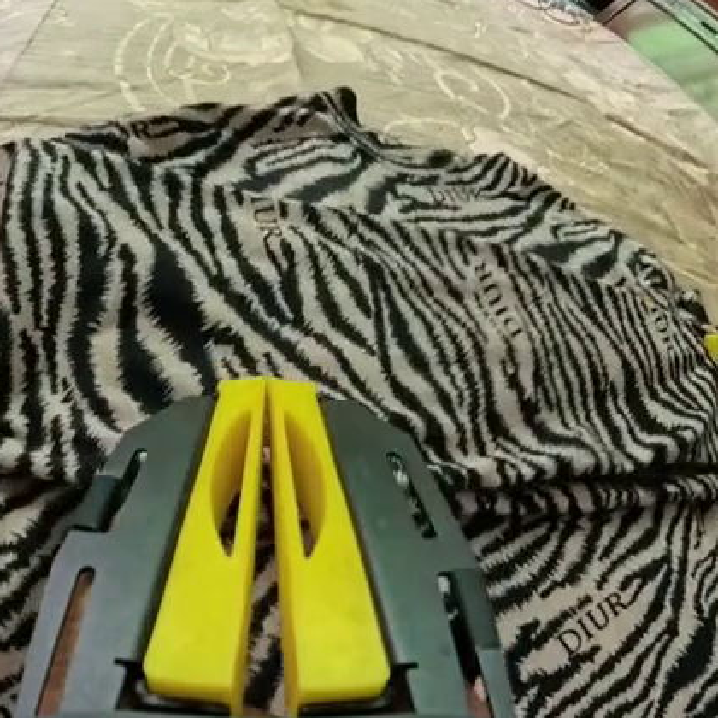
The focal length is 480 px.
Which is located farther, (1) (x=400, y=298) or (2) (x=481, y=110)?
(2) (x=481, y=110)

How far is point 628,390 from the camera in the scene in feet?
1.228

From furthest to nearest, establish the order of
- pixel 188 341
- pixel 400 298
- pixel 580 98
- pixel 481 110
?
1. pixel 580 98
2. pixel 481 110
3. pixel 400 298
4. pixel 188 341

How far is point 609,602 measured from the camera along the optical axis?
10.26 inches

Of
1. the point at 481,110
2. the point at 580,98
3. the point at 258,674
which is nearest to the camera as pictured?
the point at 258,674

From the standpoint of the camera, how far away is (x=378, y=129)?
1.534 ft

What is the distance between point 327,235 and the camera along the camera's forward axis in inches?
12.54

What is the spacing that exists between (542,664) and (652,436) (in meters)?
0.206

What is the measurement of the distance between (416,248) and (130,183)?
0.205 m

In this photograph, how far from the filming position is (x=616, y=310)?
1.424 ft

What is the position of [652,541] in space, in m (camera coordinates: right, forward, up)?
(0.213, 0.300, -0.121)

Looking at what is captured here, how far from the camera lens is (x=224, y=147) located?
349mm

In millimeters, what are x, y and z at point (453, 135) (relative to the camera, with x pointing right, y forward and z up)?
(114, 523, 251)

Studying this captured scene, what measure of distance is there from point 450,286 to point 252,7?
1.682ft

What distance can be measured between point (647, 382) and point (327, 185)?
314 mm

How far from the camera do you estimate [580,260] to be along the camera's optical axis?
473 mm

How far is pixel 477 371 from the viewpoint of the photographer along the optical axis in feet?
1.025

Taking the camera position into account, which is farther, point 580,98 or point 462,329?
point 580,98

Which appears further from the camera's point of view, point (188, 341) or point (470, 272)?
point (470, 272)

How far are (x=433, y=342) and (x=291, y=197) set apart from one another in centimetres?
14.6

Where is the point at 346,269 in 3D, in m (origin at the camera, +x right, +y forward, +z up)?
(-0.007, 0.307, 0.057)

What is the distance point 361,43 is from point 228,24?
18.2cm

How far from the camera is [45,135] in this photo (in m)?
0.303
